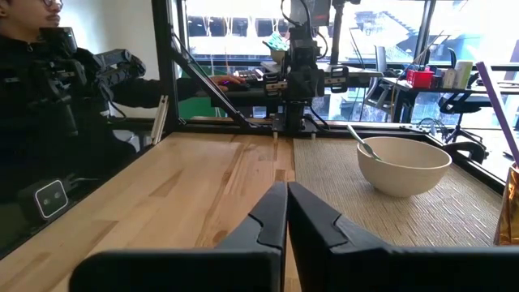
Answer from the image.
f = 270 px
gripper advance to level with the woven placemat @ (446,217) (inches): 10
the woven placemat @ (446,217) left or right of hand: right
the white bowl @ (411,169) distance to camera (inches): 16
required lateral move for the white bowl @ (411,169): right
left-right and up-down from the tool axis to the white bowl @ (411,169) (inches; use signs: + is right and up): (8, -5)
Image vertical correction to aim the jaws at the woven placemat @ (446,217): down
